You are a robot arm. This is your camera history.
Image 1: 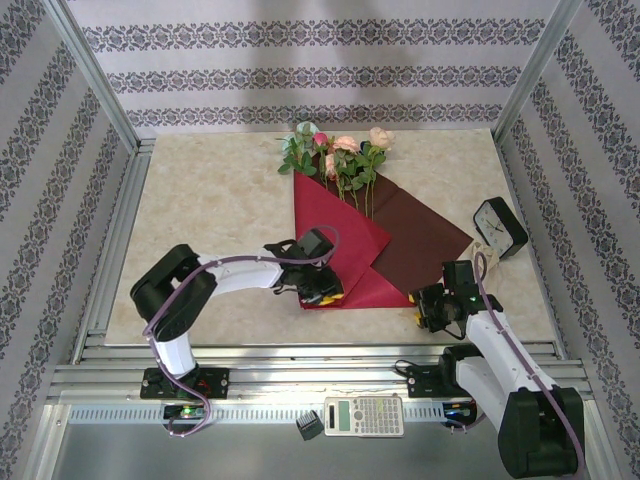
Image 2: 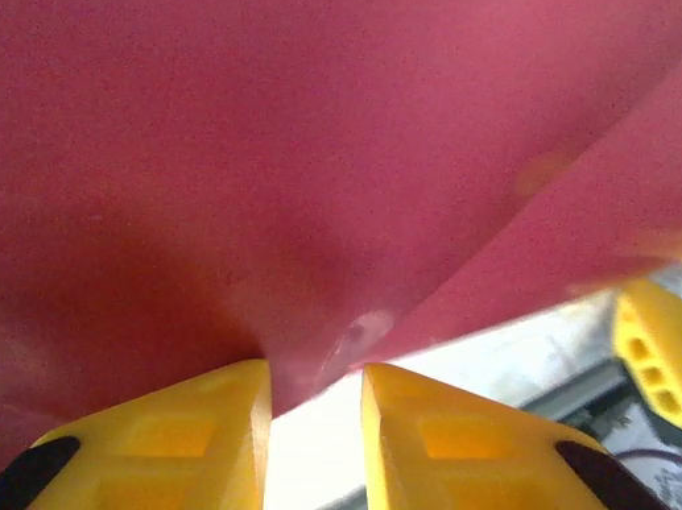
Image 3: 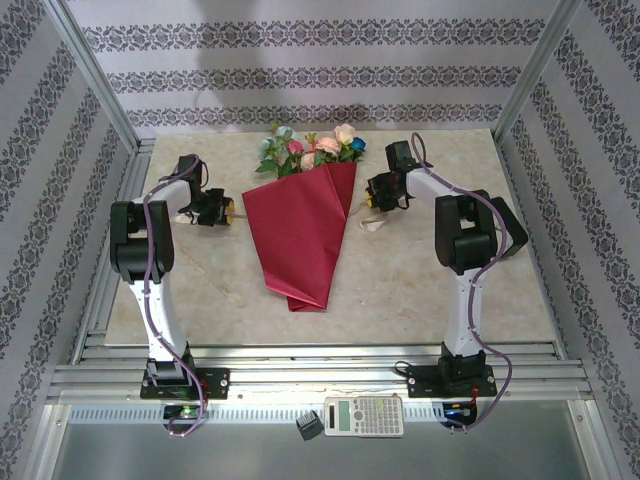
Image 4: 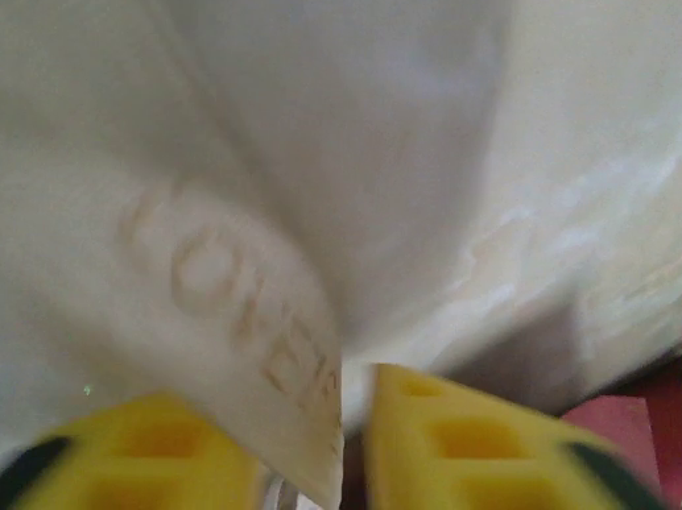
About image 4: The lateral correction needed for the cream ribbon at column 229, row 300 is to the left.
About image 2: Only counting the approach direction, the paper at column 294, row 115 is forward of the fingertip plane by 2 centimetres.
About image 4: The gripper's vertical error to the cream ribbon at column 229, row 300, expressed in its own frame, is 3 centimetres up.
